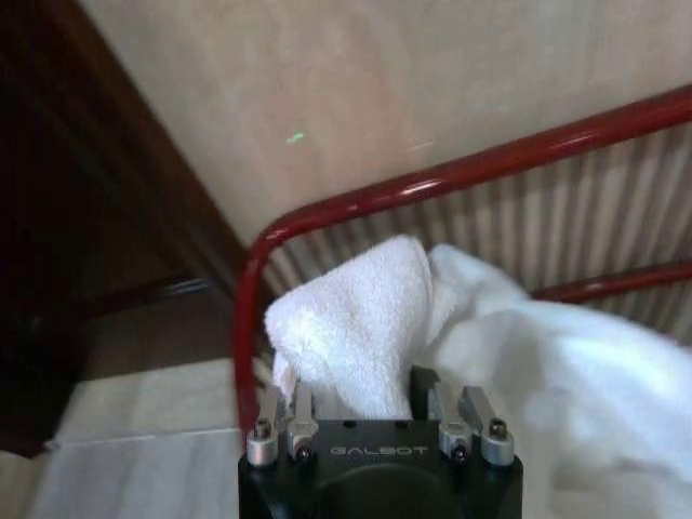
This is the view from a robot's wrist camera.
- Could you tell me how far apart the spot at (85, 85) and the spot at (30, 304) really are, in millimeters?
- 658 millimeters
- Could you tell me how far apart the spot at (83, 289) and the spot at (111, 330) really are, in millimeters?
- 113 millimeters
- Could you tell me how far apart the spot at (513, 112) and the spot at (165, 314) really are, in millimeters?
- 632 millimeters
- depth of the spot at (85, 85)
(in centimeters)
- 21.8 centimeters
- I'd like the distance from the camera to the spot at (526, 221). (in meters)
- 0.275 meters
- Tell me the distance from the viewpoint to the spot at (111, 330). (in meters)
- 0.711 meters
